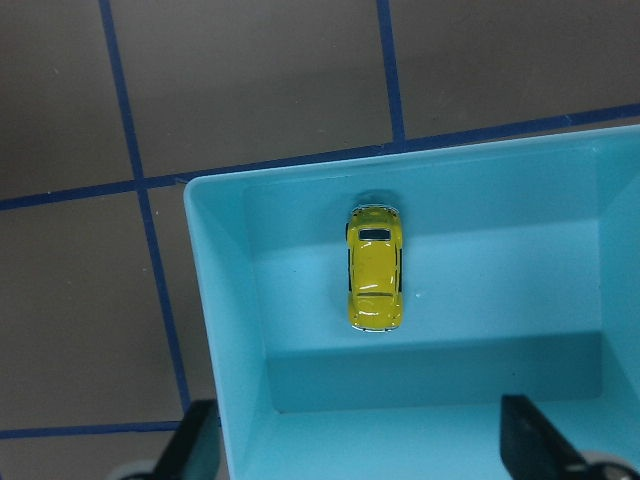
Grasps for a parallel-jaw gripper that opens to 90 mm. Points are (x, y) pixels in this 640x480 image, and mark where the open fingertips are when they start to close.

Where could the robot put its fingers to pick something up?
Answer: [[338, 267], [412, 267]]

